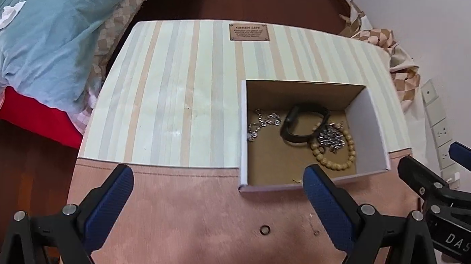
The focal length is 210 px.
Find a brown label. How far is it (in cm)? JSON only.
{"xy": [248, 32], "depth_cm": 37.9}
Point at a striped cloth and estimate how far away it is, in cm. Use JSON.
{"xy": [181, 85], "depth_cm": 32.3}
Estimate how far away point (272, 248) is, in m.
0.202
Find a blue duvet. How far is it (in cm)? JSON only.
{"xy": [63, 5], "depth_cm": 27.0}
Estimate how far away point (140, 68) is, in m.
0.345
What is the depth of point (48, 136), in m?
0.543
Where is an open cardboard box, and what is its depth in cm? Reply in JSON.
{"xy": [372, 119], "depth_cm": 21.3}
